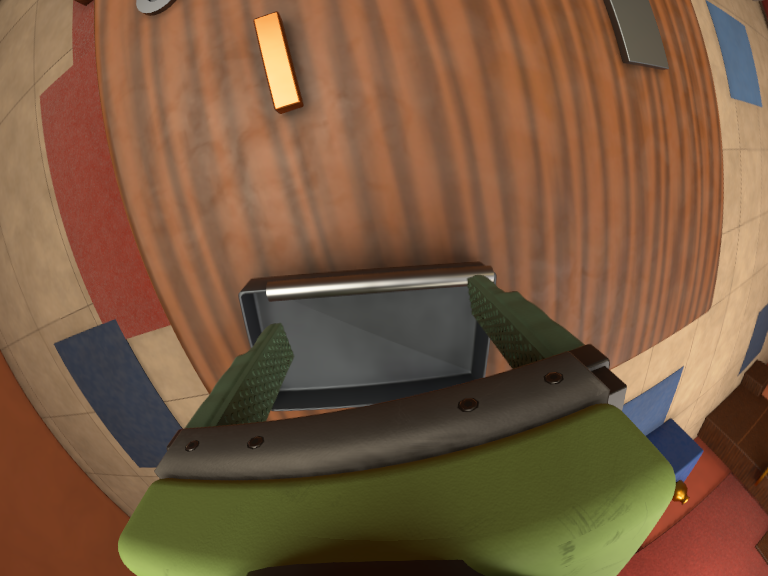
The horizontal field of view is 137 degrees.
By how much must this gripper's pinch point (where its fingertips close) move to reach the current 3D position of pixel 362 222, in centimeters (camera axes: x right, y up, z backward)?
(-1.4, 7.5, -8.8)

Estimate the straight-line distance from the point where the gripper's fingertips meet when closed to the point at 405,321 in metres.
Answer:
0.125

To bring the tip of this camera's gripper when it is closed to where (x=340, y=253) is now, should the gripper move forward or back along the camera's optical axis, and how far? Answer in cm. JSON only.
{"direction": "forward", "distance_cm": 9.6}

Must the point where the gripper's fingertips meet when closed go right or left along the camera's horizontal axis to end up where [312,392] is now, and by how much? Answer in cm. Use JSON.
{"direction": "left", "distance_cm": 7.1}

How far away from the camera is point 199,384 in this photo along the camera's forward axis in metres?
1.177

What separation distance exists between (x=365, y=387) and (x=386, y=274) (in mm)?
141

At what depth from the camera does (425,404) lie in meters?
0.069

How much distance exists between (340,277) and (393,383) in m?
0.146

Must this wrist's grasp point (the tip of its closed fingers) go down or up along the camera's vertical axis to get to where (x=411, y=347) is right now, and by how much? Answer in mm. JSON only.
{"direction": "down", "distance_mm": 41}

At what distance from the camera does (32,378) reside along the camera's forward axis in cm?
107.1

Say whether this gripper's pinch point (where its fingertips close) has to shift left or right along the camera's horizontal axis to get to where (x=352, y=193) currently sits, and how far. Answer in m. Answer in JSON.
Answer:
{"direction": "left", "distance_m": 0.022}

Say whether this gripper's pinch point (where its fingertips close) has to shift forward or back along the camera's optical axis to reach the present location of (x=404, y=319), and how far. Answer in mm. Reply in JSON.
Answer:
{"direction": "forward", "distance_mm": 121}

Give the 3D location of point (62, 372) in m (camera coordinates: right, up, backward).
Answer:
(-1.758, -0.462, -1.083)

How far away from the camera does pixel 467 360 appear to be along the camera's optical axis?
1.089 ft

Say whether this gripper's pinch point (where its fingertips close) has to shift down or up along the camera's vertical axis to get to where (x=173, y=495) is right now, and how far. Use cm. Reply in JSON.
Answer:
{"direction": "down", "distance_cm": 2.7}

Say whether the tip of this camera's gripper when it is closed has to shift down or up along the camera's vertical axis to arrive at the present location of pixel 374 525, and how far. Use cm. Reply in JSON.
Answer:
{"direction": "down", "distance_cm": 1.9}

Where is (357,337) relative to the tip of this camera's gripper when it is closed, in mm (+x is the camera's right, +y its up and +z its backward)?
(-21, -30, -122)

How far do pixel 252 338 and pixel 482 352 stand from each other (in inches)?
8.57

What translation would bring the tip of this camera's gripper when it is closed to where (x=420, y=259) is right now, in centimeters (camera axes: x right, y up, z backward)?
(3.7, 4.4, -10.6)

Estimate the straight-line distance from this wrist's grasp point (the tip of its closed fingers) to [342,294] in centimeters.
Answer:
6.6
